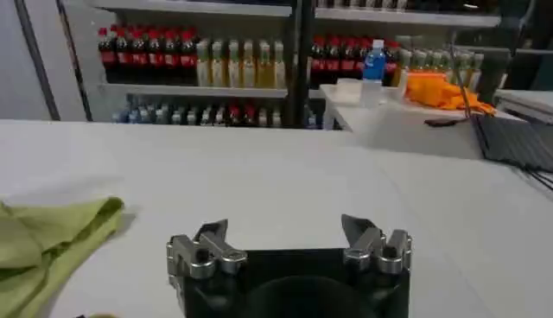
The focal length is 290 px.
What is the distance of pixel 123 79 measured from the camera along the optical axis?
4.435ft

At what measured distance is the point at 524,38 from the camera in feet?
6.75

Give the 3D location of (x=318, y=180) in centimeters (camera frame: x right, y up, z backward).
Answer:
(6.7, -2.7, -49.8)

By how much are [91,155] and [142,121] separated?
37.69 inches

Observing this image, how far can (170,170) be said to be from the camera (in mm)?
503

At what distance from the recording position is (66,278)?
29.1 centimetres

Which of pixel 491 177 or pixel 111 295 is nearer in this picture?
pixel 111 295

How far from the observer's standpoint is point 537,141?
69.5 cm

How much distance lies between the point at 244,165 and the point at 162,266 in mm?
255

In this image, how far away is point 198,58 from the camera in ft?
4.36

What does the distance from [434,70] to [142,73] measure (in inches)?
56.08

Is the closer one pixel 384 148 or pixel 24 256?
pixel 24 256

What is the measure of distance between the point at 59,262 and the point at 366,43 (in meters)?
1.43

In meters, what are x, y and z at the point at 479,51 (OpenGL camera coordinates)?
(0.996, 0.564, -1.414)

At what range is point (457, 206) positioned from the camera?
1.450 feet

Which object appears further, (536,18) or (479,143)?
(536,18)

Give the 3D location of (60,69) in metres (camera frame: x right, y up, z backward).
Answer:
(-1.446, 0.623, -1.860)

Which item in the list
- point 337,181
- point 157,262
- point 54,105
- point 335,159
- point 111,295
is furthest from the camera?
point 54,105

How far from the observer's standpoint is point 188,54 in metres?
1.32

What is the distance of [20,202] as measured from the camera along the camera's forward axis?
1.320ft

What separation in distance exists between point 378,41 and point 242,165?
0.63 metres

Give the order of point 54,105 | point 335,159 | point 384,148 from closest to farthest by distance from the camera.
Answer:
point 335,159 < point 384,148 < point 54,105

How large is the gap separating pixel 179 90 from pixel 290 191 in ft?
3.54
